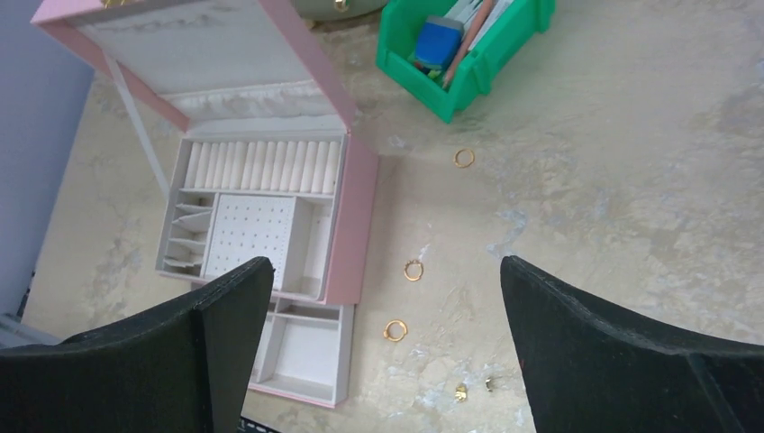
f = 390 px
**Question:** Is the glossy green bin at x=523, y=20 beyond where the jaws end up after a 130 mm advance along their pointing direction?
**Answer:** yep

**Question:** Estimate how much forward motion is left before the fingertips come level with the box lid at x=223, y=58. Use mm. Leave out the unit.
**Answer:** 253

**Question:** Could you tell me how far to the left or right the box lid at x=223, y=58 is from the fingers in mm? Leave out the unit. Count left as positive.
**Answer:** 147

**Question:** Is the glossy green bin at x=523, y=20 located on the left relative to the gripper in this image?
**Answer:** nope

